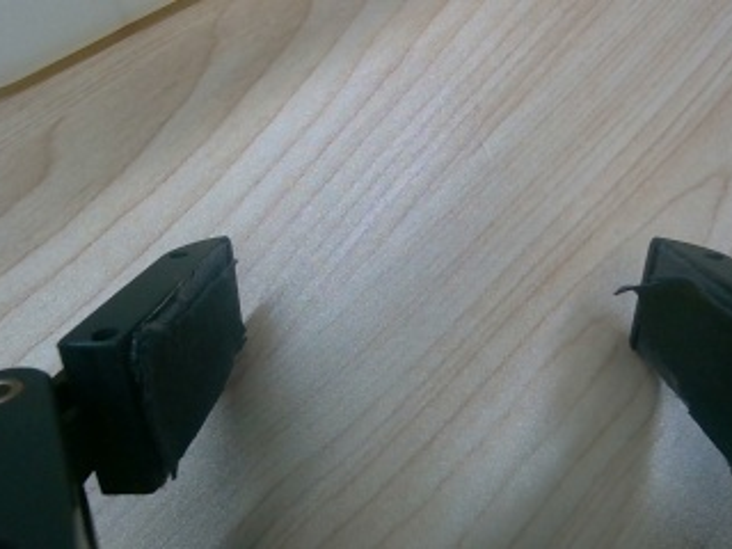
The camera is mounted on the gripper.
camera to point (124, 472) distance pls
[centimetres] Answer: 6.7 centimetres.
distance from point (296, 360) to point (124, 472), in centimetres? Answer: 3.8 centimetres.
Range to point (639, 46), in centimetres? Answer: 13.1 centimetres.
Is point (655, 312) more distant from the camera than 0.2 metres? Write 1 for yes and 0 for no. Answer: 0
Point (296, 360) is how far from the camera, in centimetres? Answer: 9.9 centimetres.
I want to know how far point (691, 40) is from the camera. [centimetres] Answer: 13.1 centimetres.
